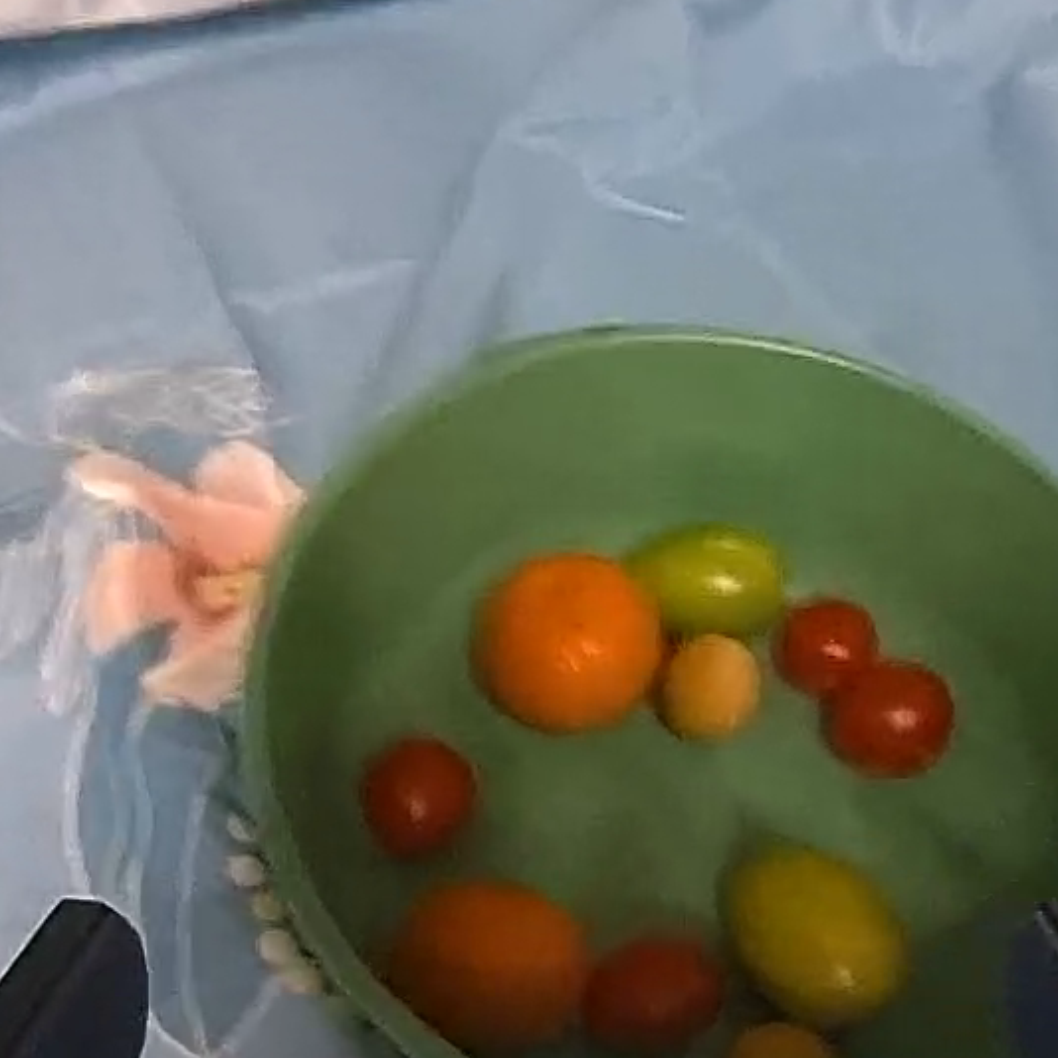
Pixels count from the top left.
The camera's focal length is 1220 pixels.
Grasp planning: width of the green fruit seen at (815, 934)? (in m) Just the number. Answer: 0.034
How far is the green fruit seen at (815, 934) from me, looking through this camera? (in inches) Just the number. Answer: 10.1
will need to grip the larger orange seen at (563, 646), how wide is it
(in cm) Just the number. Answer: 4.7
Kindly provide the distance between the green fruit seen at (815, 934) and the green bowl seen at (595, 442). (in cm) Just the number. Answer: 13.5
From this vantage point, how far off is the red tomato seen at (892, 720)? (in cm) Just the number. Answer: 30.4
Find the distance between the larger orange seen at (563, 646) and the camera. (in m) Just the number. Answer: 0.294
